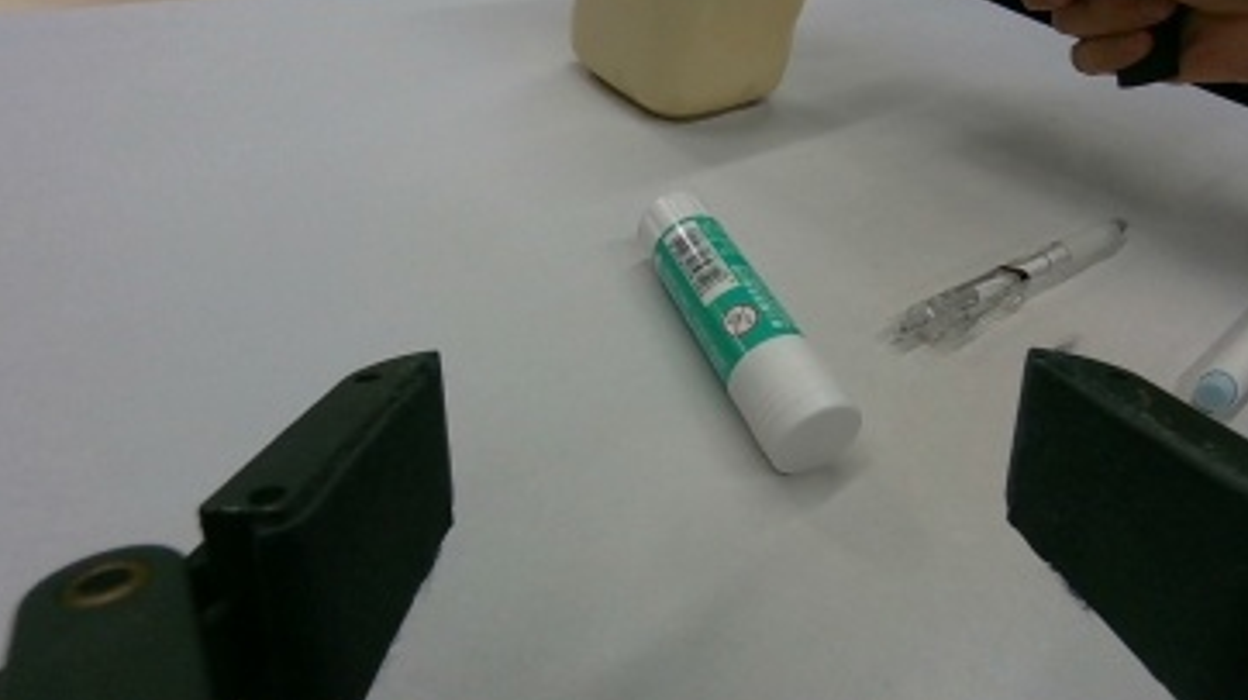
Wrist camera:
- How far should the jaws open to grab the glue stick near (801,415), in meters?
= 0.024
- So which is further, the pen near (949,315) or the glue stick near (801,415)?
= pen
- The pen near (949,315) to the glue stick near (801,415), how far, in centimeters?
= 9.4
